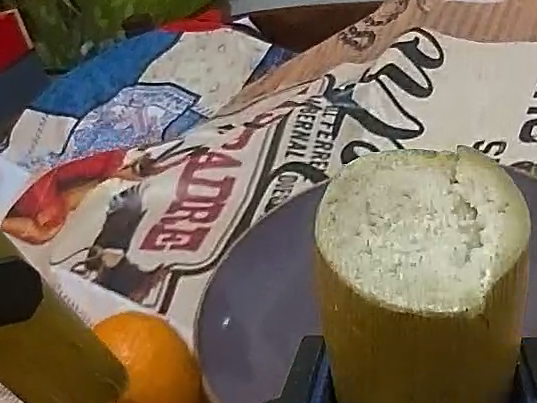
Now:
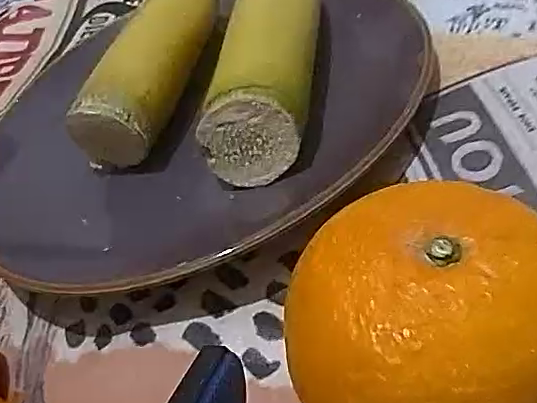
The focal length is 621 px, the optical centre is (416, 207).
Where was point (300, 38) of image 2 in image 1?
hidden
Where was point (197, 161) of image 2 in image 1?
hidden
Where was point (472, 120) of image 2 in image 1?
out of view
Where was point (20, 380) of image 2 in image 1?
out of view
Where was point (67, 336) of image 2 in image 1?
out of view
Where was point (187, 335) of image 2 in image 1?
out of view
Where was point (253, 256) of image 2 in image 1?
out of view
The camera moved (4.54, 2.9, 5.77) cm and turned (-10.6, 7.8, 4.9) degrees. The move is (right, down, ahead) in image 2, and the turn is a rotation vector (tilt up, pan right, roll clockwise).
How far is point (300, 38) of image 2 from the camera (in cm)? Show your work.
Match in image 1: hidden, so can't triangulate
Estimated depth ≈ 21.6 cm
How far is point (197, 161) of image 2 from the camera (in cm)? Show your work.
Match in image 1: hidden, so can't triangulate
Estimated depth ≈ 21.3 cm
